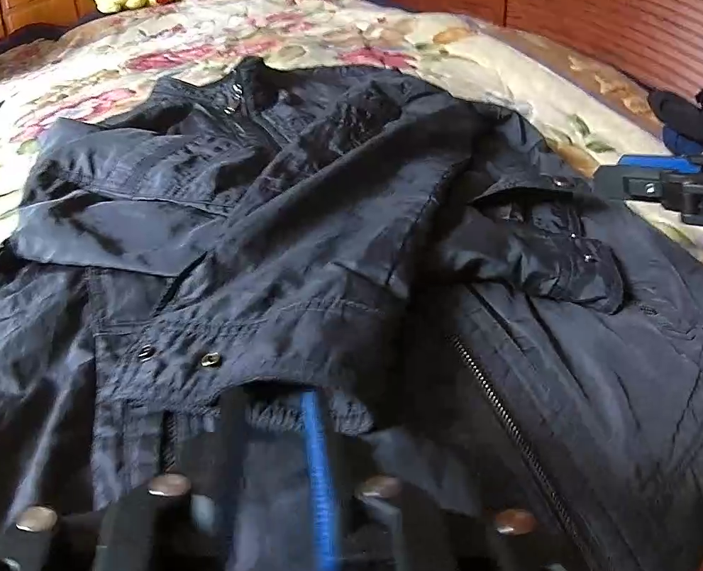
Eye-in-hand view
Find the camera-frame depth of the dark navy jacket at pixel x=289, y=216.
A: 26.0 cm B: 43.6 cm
A: 26.0 cm
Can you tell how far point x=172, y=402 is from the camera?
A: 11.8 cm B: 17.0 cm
B: 17.0 cm
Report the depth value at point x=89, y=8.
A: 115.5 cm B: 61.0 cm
A: 115.5 cm
